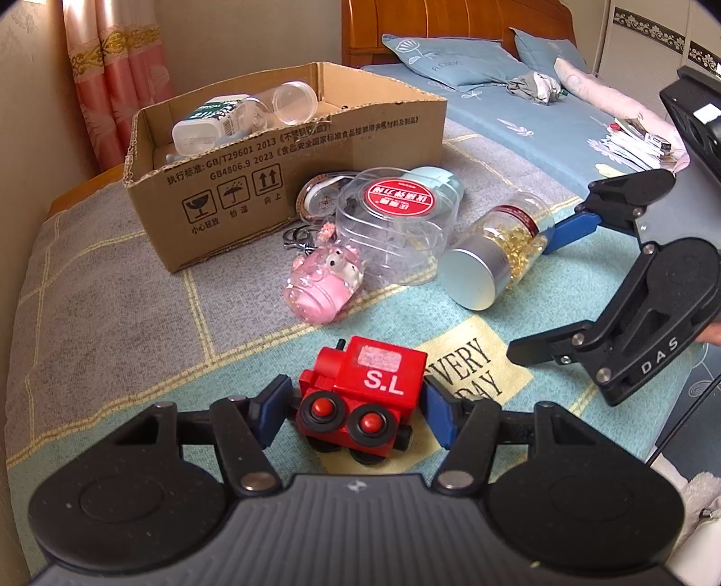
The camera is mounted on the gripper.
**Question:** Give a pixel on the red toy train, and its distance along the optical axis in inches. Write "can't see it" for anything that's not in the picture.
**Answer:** x=363, y=397, 5.1 inches

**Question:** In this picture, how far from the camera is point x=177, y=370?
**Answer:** 6.5 inches

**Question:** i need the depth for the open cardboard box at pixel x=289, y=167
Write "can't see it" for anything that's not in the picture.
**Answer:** 8.2 inches

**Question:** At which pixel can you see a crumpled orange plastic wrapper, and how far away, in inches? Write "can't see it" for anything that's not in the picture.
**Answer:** can't see it

